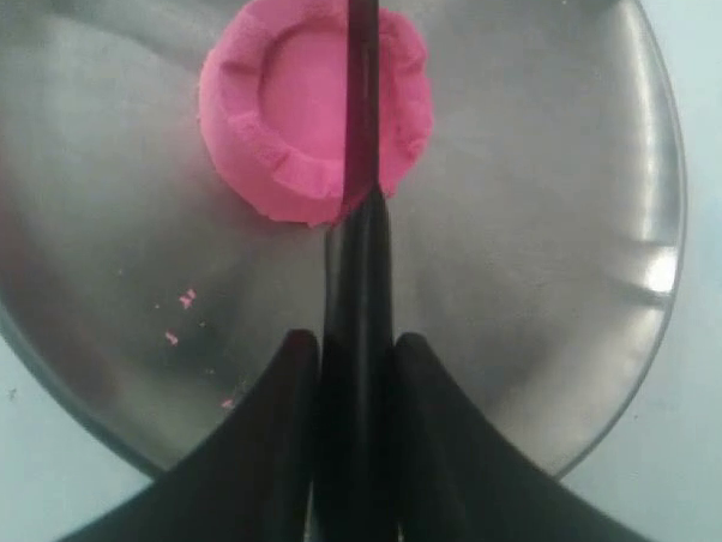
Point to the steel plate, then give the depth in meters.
<563, 222>, 0.221 meters
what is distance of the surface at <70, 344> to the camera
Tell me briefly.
Around 0.146 meters.
